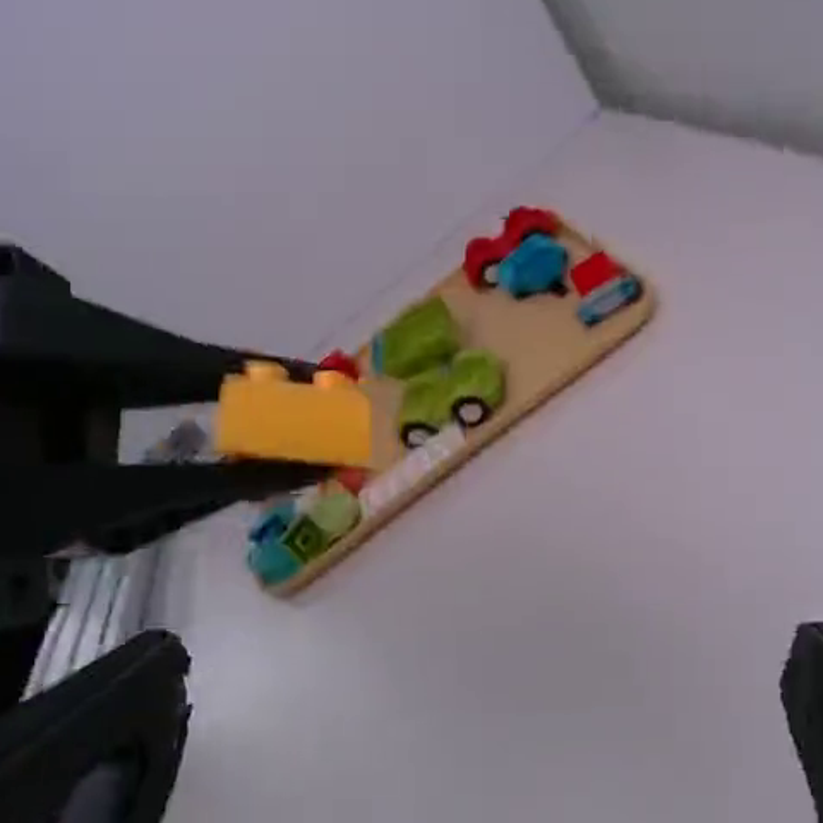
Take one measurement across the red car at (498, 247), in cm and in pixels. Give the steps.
Real size ≈ 9.6 cm
Endpoints: (466, 276), (544, 209)
Size in pixels = √((544 − 466)² + (276 − 209)²) = 103 px
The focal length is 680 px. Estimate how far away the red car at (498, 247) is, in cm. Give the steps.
Distance = focal length × real size ÷ size in pixels = 680 × 9.6 ÷ 103 = 63.4 cm
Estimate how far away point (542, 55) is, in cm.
74.0
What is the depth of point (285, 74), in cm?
67.8
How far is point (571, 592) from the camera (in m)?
0.36
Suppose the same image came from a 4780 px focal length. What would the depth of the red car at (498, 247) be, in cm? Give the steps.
Distance = focal length × real size ÷ size in pixels = 4780 × 9.6 ÷ 103 = 445.5 cm
